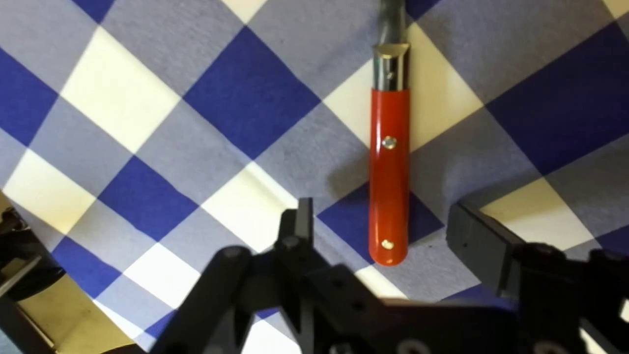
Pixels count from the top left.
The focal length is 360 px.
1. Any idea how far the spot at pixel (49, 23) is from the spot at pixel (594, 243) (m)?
0.251
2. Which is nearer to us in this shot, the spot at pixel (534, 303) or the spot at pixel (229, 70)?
spot at pixel (534, 303)
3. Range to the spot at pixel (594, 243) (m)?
0.163
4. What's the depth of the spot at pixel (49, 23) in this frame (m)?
0.145
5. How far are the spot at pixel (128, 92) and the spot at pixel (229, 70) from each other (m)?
0.049
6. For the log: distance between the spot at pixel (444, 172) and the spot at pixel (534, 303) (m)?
0.073
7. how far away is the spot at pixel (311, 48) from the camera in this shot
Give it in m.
0.136
